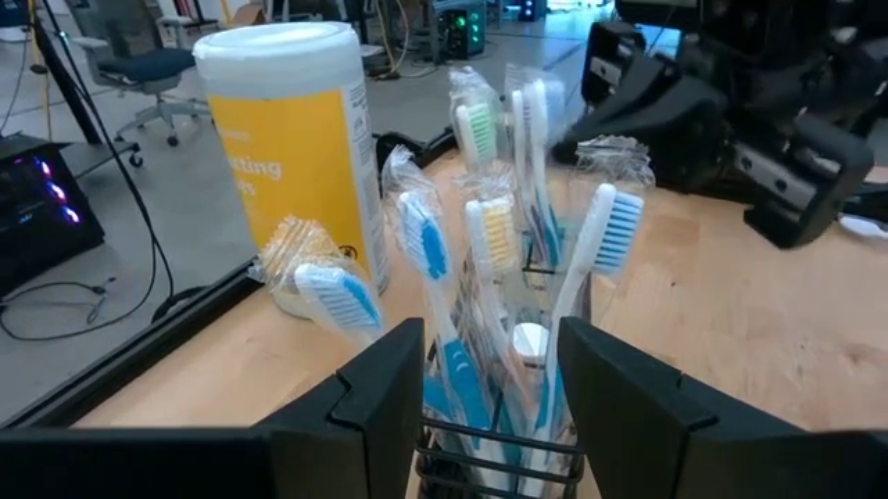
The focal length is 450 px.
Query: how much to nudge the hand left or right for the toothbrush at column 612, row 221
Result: right by 4.2 cm
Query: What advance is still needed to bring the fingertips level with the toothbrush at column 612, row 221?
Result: 4.2 cm
